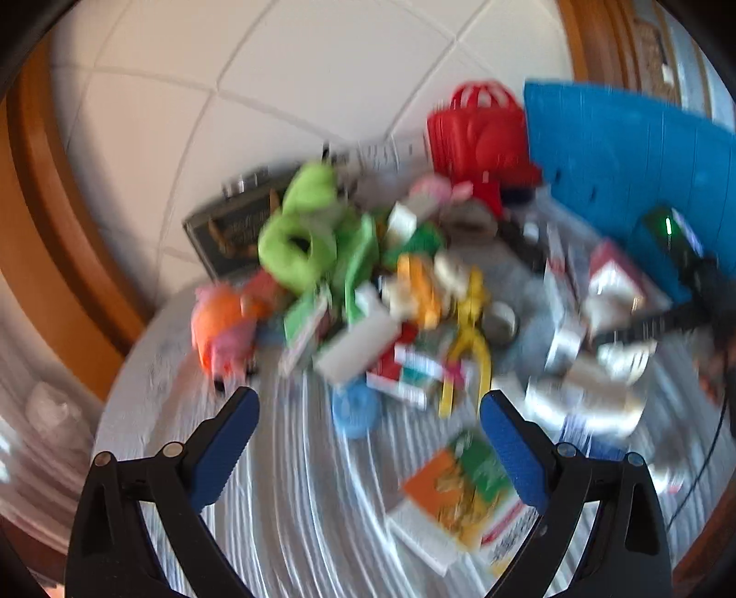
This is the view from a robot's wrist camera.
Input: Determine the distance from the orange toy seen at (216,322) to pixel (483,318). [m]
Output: approximately 0.340 m
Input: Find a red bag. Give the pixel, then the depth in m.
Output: (479,134), 0.484 m
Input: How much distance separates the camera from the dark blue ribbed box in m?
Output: This image doesn't seem to have a dark blue ribbed box in it.
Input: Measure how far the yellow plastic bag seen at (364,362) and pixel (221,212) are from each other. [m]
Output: I don't see any yellow plastic bag in this image.
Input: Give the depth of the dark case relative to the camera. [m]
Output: approximately 0.526 m
